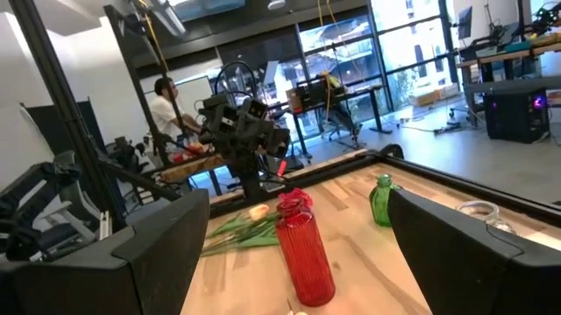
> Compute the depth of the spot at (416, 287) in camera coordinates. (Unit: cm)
Its depth is about 34 centimeters.
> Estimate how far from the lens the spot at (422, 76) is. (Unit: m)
I'd estimate 4.62 meters.
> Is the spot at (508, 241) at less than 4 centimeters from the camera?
No.
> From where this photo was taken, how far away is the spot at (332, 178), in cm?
I'd say 79 centimeters.
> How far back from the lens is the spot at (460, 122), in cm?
375 centimeters from the camera.
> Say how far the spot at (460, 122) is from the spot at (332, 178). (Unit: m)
~3.75 meters
